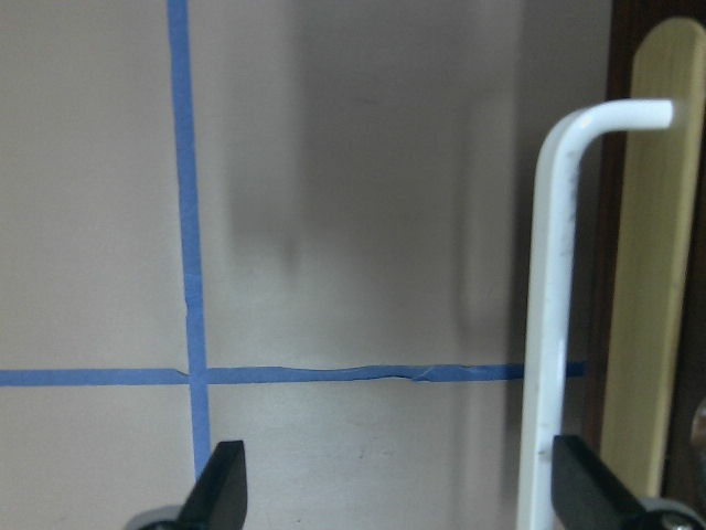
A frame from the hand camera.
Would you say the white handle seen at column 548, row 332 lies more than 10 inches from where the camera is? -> no
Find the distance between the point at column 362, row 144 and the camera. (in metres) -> 0.281 metres
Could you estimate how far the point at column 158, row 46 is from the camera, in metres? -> 0.262 metres
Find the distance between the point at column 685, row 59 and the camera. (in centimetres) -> 13.7 centimetres
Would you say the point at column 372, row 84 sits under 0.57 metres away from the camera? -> yes
